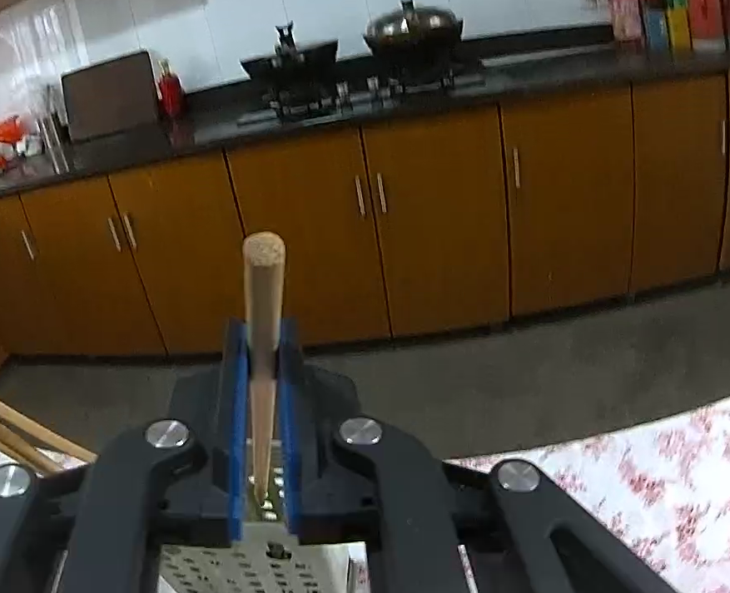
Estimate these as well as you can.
Would you say the spot at x=599, y=142 or the spot at x=27, y=411 is farther from the camera?

spot at x=27, y=411

Please tell me the depth of the spot at x=117, y=198 as seen from the camera. I need it in feet. No need to be exact. Leave out the unit.

4

Which has the larger depth value, the spot at x=141, y=322 or the spot at x=245, y=590?

spot at x=141, y=322

